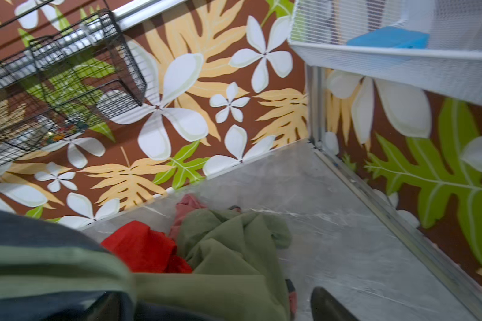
<question>Sideways, where's the cloth at pixel [142, 246] compared to the fingertips? Answer in cm. Answer in JSON. Use signs: + is right.</question>
<answer>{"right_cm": -10.4}</answer>
<question>Determine whether the gripper is lined up with the green fabric at pixel [211, 245] to a tolerance of 5cm. Answer in JSON.</question>
<answer>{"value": false}</answer>
